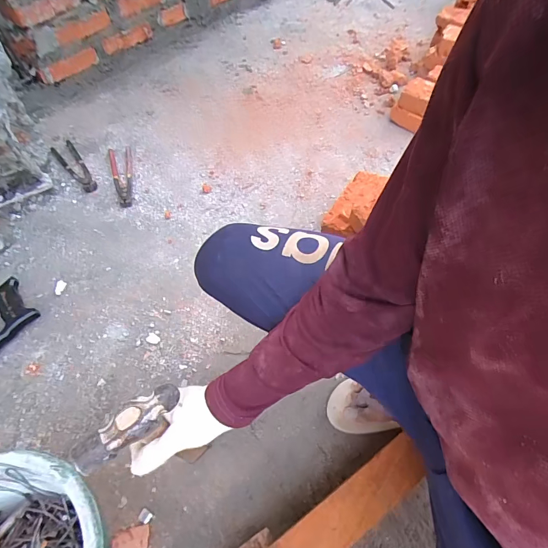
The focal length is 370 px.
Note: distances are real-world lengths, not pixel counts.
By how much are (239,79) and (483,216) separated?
1.23 meters

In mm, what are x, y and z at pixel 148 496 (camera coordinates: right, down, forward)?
(-197, 350, 584)

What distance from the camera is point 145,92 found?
1.17m

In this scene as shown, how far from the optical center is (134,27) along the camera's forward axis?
1181 millimetres

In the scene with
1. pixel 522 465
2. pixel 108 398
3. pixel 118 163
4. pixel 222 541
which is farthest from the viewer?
pixel 118 163

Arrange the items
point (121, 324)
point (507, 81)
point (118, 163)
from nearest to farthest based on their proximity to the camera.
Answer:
1. point (507, 81)
2. point (121, 324)
3. point (118, 163)

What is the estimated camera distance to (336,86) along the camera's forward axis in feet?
4.03

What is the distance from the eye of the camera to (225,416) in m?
0.42

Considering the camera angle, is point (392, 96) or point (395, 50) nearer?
point (392, 96)

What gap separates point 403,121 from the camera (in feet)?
3.57

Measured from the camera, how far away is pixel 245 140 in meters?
1.05

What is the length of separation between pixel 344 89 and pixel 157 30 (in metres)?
0.65

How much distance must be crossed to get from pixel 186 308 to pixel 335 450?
1.298 feet

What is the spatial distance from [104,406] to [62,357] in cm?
13.7

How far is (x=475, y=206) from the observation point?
0.20m

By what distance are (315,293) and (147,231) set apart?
2.085ft

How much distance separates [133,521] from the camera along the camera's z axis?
56.4 centimetres

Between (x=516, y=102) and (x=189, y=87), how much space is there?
1207 millimetres

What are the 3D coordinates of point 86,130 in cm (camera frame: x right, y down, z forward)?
(-53.8, -41.1, 108.0)

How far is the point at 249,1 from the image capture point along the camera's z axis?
1.47m

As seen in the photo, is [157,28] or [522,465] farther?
[157,28]

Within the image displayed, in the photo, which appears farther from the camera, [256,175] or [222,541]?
[256,175]

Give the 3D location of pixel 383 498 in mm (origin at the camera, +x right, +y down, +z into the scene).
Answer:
(144, 295, 478)
